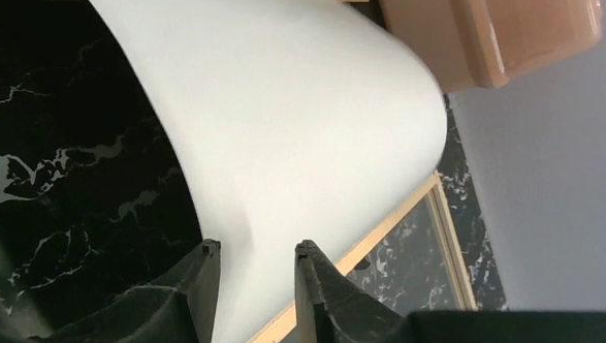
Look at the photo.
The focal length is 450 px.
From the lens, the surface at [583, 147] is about seventy centimetres away.
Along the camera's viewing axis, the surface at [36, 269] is twenty centimetres out.
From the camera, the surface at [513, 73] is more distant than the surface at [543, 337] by forty-nine centimetres.
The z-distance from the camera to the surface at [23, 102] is twenty-one centimetres.
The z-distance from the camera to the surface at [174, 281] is ten centimetres.
